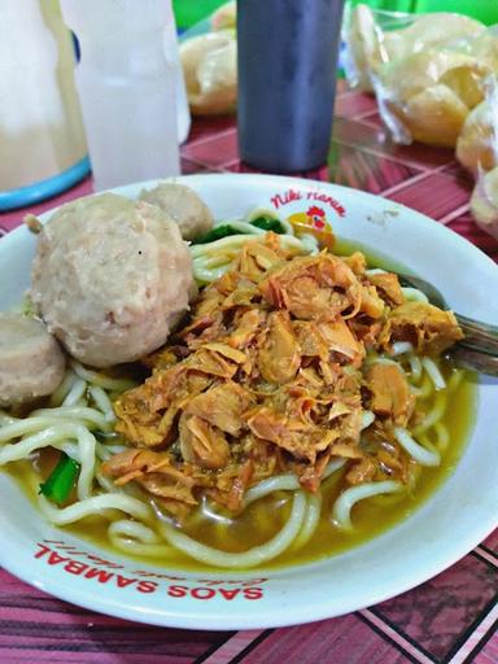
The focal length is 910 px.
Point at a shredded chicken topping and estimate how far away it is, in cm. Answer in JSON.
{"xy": [278, 381], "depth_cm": 32.6}
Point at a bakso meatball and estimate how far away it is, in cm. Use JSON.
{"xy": [110, 278], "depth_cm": 31.1}
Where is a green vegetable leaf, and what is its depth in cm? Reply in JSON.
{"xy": [61, 480], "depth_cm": 31.8}
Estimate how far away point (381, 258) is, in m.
0.42
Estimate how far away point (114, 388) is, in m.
0.35
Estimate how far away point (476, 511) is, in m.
0.28
